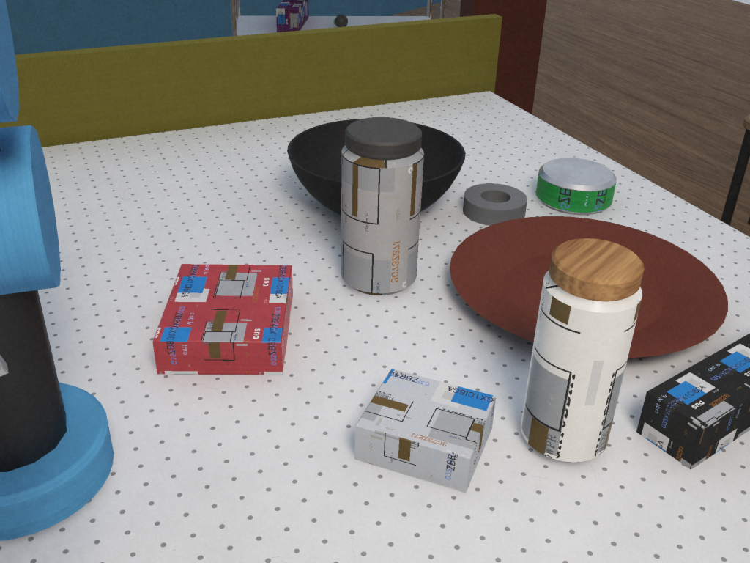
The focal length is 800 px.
Tell me the distance from the camera to the spot at pixel 18,516.
Answer:
~46.6cm
Tell me the distance from the camera to the spot at pixel 121,344.
Answer:
~64.7cm
Tell me the distance from the camera to the spot at pixel 641,309.
Answer:
~70.5cm
Tell me the distance from the camera to the can seen at 576,186.
Answer:
~85.5cm
